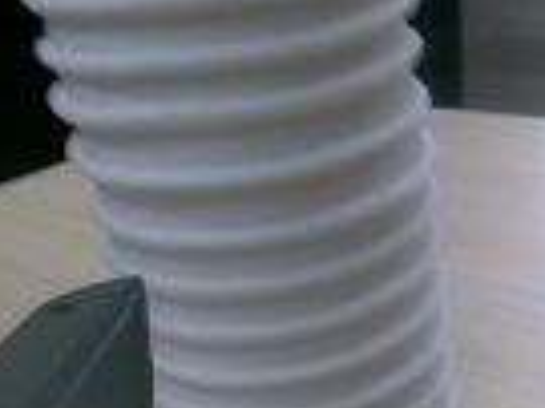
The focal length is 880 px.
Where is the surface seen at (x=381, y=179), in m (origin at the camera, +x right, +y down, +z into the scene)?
(0.025, -0.005, 0.195)

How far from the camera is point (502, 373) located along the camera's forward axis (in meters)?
0.294

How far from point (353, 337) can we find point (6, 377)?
13.0 cm

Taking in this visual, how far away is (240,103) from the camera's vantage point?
17.9 cm

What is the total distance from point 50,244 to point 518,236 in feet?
0.816

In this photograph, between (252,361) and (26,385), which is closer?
(26,385)

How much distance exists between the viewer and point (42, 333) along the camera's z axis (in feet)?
0.287

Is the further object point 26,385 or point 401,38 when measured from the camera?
point 401,38

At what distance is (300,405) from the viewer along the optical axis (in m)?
0.202

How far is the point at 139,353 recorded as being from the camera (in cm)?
9.6

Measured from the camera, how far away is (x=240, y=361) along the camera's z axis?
201 millimetres

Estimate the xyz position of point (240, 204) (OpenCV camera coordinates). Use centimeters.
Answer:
(-0.6, 0.0, 18.7)

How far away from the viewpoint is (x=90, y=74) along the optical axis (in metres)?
0.189

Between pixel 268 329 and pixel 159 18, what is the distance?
69 mm

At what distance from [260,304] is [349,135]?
4.2 cm

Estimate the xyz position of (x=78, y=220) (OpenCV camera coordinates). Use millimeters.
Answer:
(-108, 10, 519)

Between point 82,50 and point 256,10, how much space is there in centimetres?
3.9

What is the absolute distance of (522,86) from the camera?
1785mm

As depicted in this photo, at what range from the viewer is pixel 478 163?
0.502 m

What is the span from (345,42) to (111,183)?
0.196ft
